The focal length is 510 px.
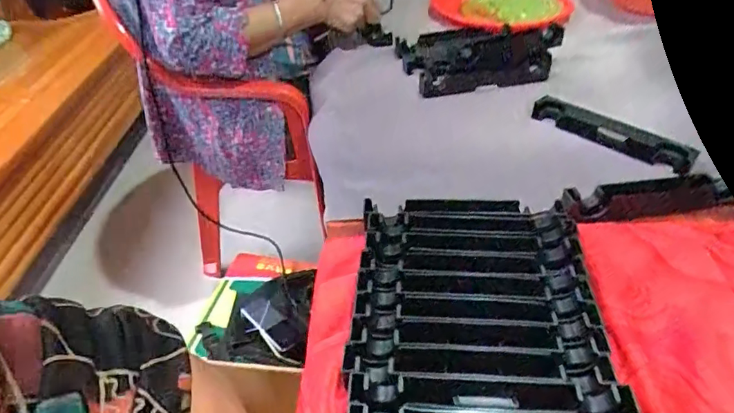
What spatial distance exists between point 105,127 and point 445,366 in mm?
1394

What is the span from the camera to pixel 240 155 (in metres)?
0.981

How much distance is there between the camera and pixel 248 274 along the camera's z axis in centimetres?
110.9

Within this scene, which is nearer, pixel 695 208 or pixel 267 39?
pixel 695 208

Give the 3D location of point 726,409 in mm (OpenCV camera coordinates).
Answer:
(263, 149, 371)

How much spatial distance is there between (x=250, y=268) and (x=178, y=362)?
87.7 cm

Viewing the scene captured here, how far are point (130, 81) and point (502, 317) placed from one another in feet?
3.549

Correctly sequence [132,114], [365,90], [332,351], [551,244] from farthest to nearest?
[132,114]
[365,90]
[551,244]
[332,351]

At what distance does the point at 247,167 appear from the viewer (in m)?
1.001

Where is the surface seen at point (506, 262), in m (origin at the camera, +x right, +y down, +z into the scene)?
(0.124, 0.049, 0.451)

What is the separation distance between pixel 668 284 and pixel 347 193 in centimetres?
60.8

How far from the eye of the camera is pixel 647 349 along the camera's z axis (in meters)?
0.400

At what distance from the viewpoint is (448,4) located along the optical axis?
1040mm

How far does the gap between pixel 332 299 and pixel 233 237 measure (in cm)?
79.0

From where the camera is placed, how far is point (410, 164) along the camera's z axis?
0.865 m

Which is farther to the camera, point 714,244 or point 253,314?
point 253,314

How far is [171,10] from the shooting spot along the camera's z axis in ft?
2.583

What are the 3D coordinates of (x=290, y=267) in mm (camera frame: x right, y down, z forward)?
(-162, 130, 1079)

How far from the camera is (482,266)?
447mm

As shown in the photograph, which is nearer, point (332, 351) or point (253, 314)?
point (332, 351)

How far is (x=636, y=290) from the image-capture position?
1.487 feet

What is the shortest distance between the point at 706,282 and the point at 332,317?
349 mm

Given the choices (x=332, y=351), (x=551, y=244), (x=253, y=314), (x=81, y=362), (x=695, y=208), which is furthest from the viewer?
(x=253, y=314)
